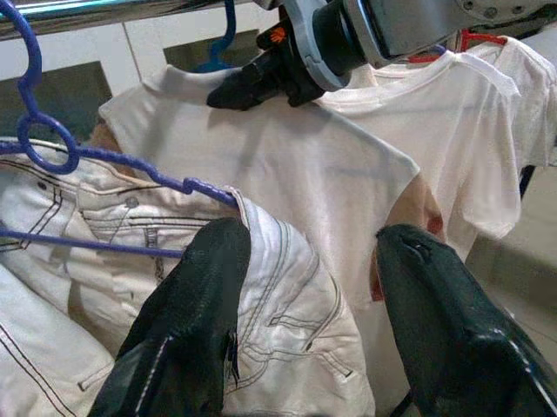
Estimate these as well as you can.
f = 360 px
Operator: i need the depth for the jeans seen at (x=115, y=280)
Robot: From the viewpoint of this photo, the jeans seen at (x=115, y=280) is 282 millimeters away.
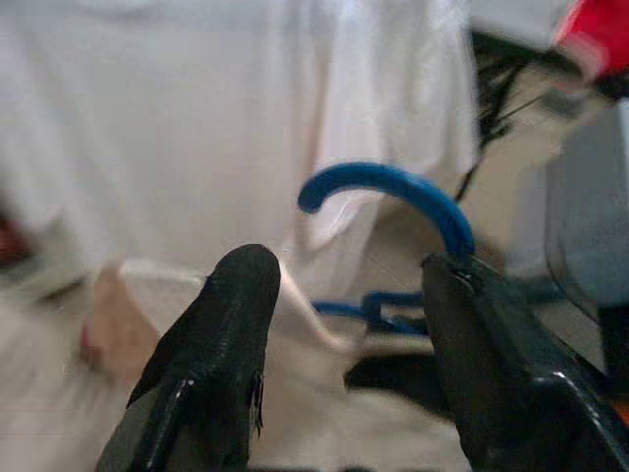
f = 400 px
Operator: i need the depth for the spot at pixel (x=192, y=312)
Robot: From the viewpoint of this photo, the spot at pixel (x=192, y=312) is 74 millimeters away.
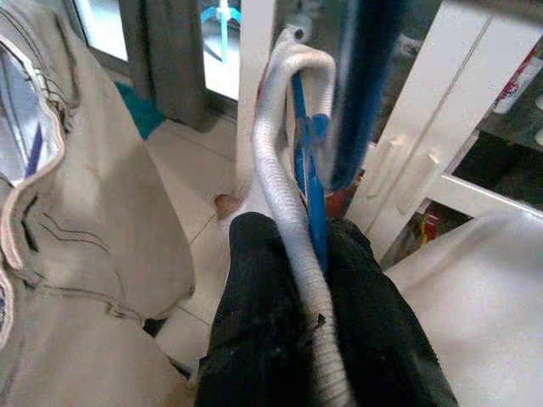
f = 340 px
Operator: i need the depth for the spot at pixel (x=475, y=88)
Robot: From the viewpoint of this photo, the spot at pixel (x=475, y=88) is 499 millimeters away.
